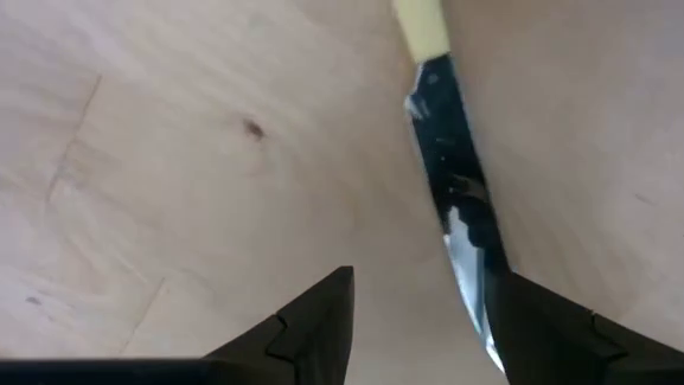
What distance along the pointing axis separates the jaws from the cream-handled knife seen at (456, 201)? Use meters.
Answer:
0.012
Is the cream-handled knife seen at (456, 201) left or right of the robot hand?
Answer:
right
